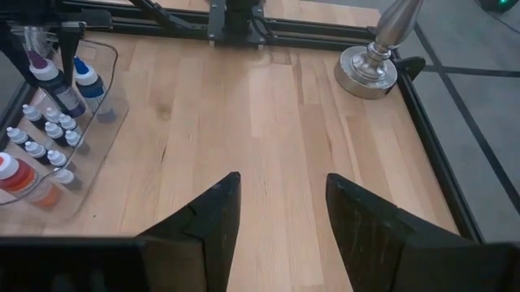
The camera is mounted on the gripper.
**If the orange bottle at pixel (20, 178) were nudged toward the picture's centre line, which way would it travel, left or right?**
right

**Scanning the camera image from right to left, does the white cap at pixel (19, 136) show up later than the gripper?**
yes

**In a selfie-style mirrored version of this photo, is the orange bottle at pixel (20, 178) on the left side?**
no

